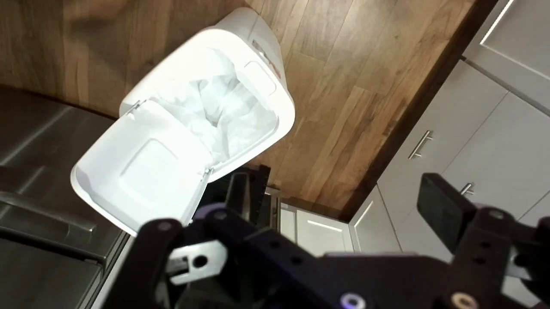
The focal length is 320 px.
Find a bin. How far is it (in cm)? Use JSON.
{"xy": [281, 109], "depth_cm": 73.5}
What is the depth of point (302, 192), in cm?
162.3
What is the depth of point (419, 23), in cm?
114.8
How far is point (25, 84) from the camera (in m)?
1.348
